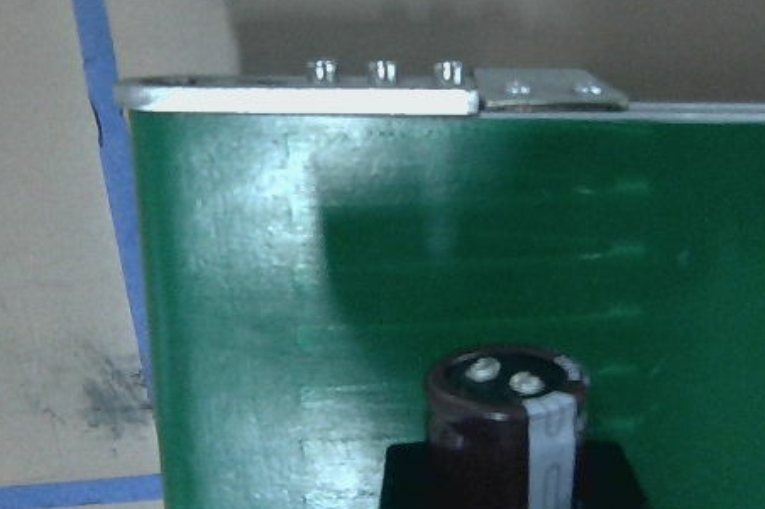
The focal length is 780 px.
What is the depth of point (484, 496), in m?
0.14
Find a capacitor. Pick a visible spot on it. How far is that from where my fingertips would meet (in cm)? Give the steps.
Where the fingertips would meet: at (501, 491), depth ≈ 16.0 cm
Capacitor: at (506, 403), depth ≈ 14.0 cm
Ahead = object depth - fingertip depth = 14.0 - 16.0 = -2.0 cm
Right of the fingertips ≈ -0.1 cm
Down from the fingertips ≈ -2.3 cm
Total distance = √(ahead² + right² + down²) = √((-2.0)² + (-0.1)² + (-2.3)²) = 3.0 cm
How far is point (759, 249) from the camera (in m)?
0.18
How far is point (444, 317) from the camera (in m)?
0.18
